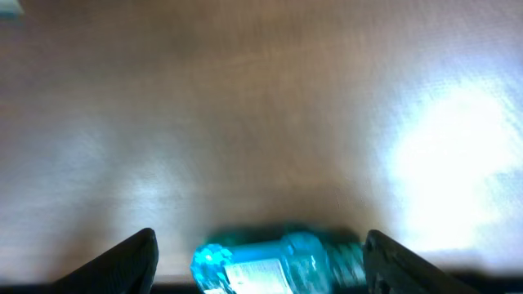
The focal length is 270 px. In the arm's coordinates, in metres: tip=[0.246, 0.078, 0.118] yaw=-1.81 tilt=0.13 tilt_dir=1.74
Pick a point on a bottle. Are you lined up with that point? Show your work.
Bottle: pixel (297, 265)
Going straight down, the gripper lands at: (279, 116)
Error right in the picture: about 0.022 m
Error up in the picture: about -0.122 m
Picture right, in the arm's axes = (cos(yaw), sin(yaw)) = (cos(-1.81), sin(-1.81)) = (-0.237, -0.972)
Picture up, in the arm's axes = (-sin(yaw), cos(yaw)) = (0.972, -0.237)
Move = error right * picture right + error up * picture up = 0.022 * (-0.237, -0.972) + (-0.122) * (0.972, -0.237) = (-0.124, 0.008) m
Goal = tip + move = (0.246, 0.078) + (-0.124, 0.008) = (0.122, 0.086) m
Length of the move = sqrt((-0.124)^2 + 0.008^2) = 0.124 m
Lined up (within 0.02 m)? 0.124 >= 0.02, so no
